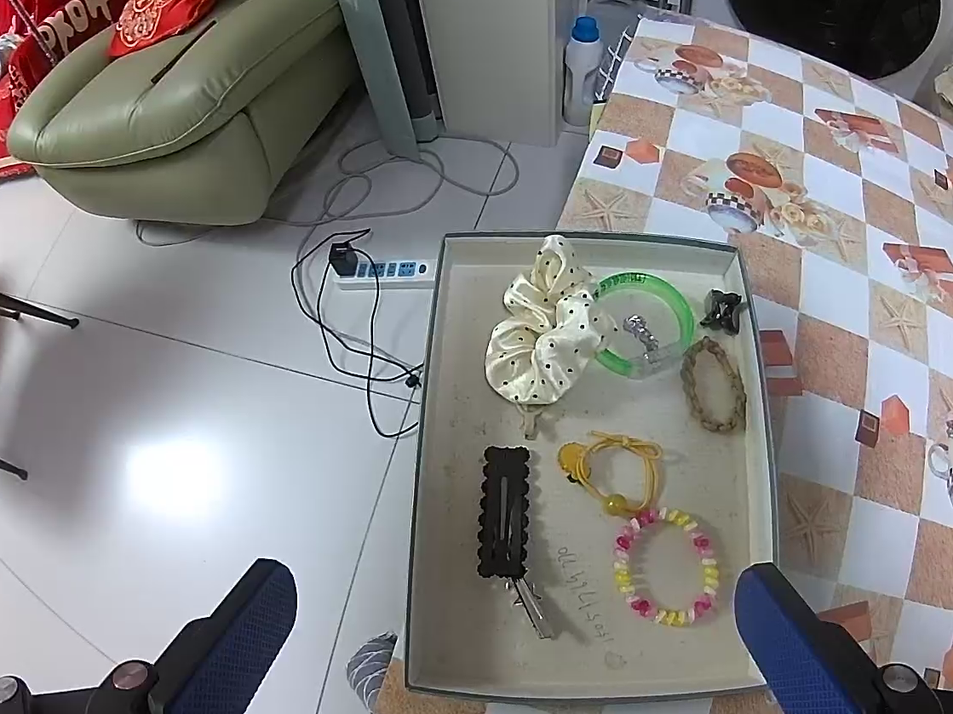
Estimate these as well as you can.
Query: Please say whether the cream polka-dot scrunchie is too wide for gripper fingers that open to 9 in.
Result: no
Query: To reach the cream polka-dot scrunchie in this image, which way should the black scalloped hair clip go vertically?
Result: up
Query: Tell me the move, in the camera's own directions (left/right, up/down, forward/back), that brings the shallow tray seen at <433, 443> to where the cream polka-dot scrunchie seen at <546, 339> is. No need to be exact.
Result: right: 3 in, up: 2 in and back: 1 in
